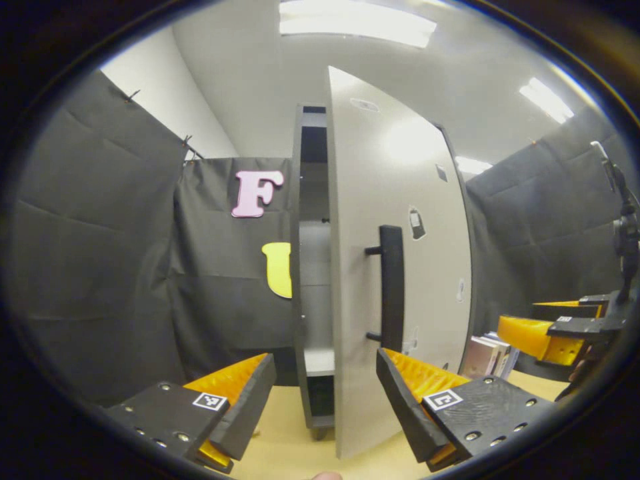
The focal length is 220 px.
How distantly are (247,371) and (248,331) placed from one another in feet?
3.077

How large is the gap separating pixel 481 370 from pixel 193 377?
1.257 meters

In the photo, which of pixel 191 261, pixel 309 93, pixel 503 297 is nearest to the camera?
pixel 503 297

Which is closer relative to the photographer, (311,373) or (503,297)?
(311,373)

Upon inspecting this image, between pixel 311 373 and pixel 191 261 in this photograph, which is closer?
pixel 311 373

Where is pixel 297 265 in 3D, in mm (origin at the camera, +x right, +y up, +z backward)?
(-40, -51, -377)

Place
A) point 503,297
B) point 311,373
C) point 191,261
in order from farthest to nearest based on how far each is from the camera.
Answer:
point 191,261
point 503,297
point 311,373

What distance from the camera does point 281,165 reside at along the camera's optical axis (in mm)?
1289

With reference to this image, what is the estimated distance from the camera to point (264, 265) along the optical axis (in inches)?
41.25

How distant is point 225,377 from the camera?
0.304 feet

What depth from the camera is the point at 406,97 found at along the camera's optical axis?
5.525 ft

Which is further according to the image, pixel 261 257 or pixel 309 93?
pixel 309 93

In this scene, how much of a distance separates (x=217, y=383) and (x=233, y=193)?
4.053ft

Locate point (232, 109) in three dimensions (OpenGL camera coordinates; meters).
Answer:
(-1.079, 1.804, -1.979)

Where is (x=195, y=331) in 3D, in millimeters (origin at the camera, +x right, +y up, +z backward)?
(-626, -514, -842)

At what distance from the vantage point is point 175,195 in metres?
1.012

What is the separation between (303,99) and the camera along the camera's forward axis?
187.8 centimetres

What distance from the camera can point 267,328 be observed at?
926 mm

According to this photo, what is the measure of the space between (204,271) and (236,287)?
0.192 meters

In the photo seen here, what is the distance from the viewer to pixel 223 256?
1.008 metres

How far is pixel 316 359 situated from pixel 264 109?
2.710 meters

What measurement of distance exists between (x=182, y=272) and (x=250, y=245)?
40.4 cm

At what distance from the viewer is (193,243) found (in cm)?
97.0
